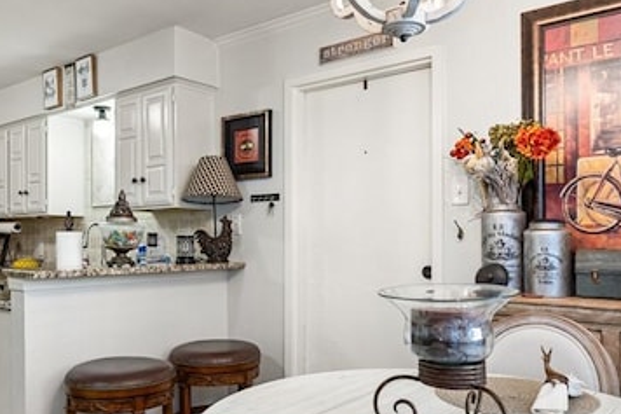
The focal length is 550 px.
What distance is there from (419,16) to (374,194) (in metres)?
1.59

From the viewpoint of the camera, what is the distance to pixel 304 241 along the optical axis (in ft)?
10.7

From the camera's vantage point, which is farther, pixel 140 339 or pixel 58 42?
pixel 58 42

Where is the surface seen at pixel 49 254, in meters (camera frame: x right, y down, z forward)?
(-2.37, 0.43, 4.76)

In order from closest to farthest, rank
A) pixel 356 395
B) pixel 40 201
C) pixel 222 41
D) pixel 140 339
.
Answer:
pixel 356 395
pixel 140 339
pixel 222 41
pixel 40 201

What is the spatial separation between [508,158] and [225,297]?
6.29 feet

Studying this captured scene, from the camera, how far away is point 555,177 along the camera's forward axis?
95.9 inches

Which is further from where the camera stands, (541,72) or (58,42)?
(58,42)

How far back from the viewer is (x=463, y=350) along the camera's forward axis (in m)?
1.12

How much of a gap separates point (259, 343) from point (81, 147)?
7.83 ft

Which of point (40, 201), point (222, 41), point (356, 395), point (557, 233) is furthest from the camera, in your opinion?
point (40, 201)

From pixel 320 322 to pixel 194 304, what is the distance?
76 cm

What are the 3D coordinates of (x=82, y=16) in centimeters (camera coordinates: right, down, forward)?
(-136, -112, 325)

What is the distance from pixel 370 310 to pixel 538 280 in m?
1.00

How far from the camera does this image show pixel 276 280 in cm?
329

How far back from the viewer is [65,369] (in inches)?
96.4

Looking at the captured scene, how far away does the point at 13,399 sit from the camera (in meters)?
2.34

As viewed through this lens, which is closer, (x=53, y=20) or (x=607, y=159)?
(x=607, y=159)

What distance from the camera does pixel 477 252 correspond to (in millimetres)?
2596

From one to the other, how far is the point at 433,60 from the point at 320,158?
2.72 feet

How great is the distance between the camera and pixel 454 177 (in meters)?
2.68

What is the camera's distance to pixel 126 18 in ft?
10.8

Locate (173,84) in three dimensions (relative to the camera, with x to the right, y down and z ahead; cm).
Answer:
(-87, -76, 346)
